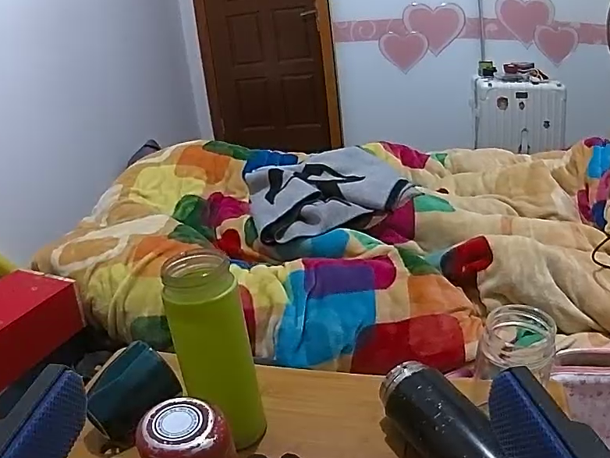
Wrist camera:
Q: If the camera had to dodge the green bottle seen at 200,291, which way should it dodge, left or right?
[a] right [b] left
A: [a]
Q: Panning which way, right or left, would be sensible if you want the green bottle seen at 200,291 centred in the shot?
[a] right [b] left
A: [b]
